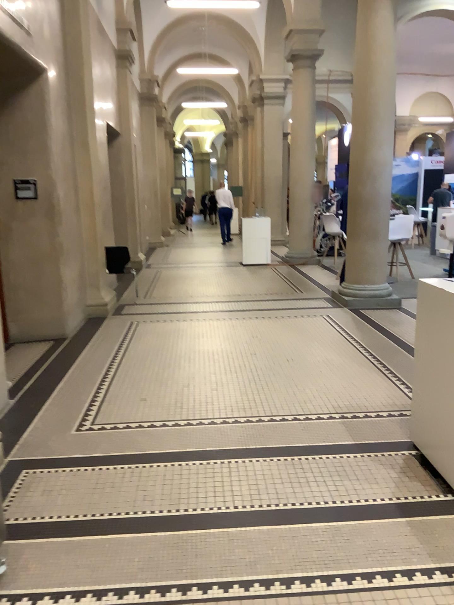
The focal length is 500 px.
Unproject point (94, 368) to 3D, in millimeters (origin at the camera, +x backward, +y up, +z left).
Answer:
(-4262, -618, 1115)

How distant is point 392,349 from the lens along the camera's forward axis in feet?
14.7

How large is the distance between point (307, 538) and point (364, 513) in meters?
0.33

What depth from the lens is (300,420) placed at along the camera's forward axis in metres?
3.28

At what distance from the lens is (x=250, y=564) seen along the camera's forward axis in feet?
6.63

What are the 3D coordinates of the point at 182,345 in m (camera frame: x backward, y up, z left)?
(-4.86, -0.48, 0.43)

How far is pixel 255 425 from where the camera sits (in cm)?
323

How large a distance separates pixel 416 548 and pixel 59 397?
2.61 m

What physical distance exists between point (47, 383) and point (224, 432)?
1.66 m

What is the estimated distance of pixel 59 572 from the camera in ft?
6.57

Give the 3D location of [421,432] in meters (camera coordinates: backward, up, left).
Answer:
(-2.81, -0.76, -1.09)

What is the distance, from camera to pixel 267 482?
259 centimetres

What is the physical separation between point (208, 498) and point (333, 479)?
0.66 metres

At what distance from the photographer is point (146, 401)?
3.61 m

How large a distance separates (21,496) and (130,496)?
0.54 m

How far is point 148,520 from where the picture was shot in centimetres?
231

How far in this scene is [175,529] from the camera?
2.25 metres
